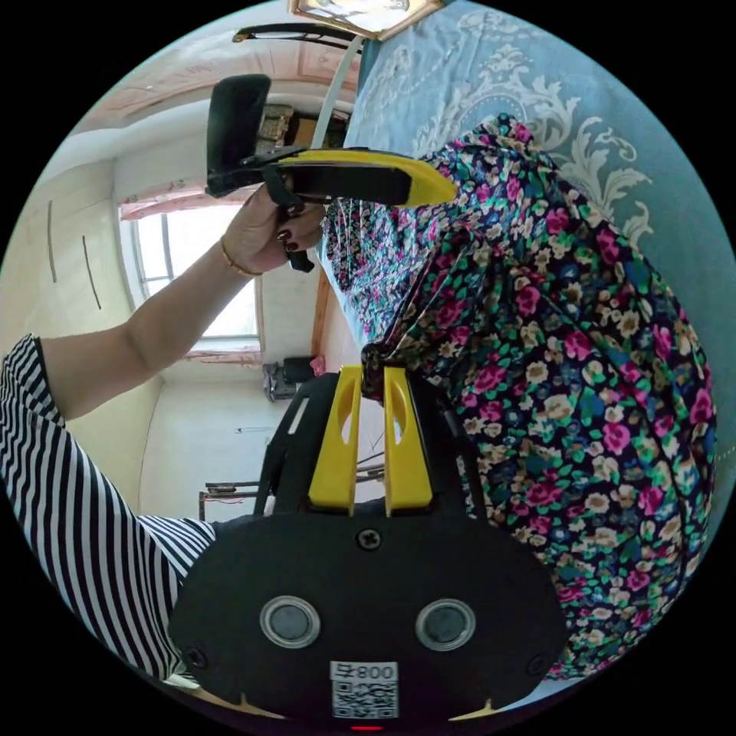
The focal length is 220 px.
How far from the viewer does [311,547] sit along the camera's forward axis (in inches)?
1.65

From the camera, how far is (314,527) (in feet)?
0.152

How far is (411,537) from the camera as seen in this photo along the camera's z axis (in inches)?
1.75

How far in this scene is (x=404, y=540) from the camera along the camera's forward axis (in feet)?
0.145

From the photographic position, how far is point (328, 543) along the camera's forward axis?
43 mm
